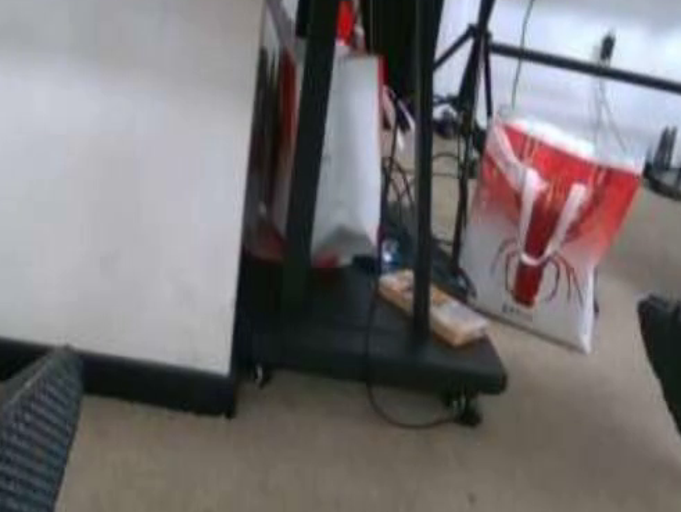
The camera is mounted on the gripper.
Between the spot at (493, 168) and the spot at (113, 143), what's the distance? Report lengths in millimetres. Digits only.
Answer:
804
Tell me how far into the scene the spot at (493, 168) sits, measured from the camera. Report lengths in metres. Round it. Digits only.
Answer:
1.38
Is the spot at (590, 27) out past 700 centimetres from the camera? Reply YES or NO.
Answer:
NO
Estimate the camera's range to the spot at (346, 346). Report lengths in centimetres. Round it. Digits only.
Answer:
101
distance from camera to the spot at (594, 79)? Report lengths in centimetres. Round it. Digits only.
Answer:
299
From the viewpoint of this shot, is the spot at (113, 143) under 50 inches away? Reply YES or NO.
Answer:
YES
